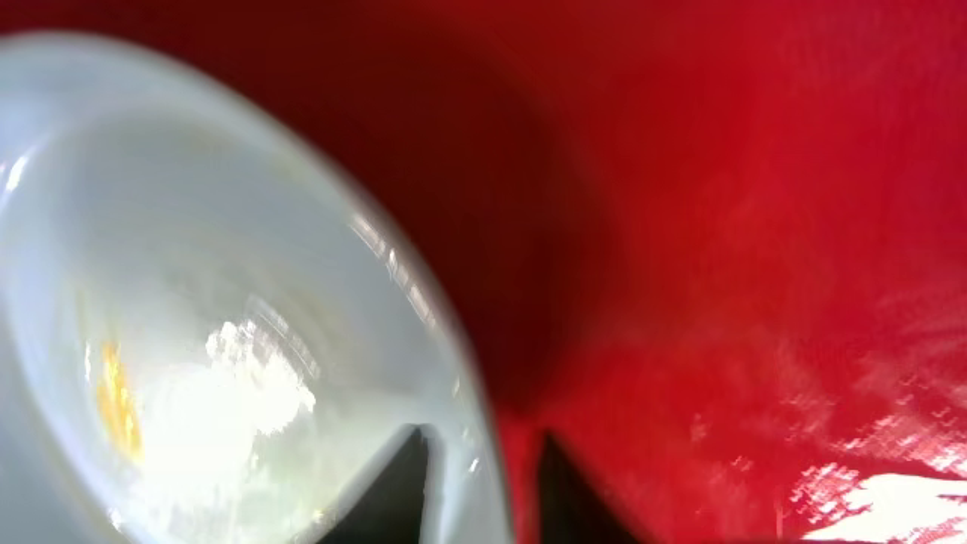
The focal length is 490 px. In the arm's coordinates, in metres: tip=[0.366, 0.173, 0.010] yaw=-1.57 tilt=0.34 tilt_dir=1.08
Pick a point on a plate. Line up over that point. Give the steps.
Plate: pixel (197, 377)
Where the gripper would land: (498, 410)
Offset right in the image ≈ -0.081 m
Offset up in the image ≈ -0.003 m
Image right, in the arm's axes = (cos(yaw), sin(yaw)) = (cos(-1.57), sin(-1.57)) = (0.001, -1.000)
Image up, in the arm's axes = (-sin(yaw), cos(yaw)) = (1.000, 0.001)
Move = offset right × image right + offset up × image up = -0.081 × (0.001, -1.000) + (-0.003) × (1.000, 0.001) = (-0.003, 0.081) m
New position = tip + move = (0.366, 0.173) + (-0.003, 0.081) = (0.363, 0.254) m
Length of the move = √((-0.003)² + 0.081²) = 0.081 m
Lined up before moving (within 0.02 m)? 0.081 ≥ 0.02, so no
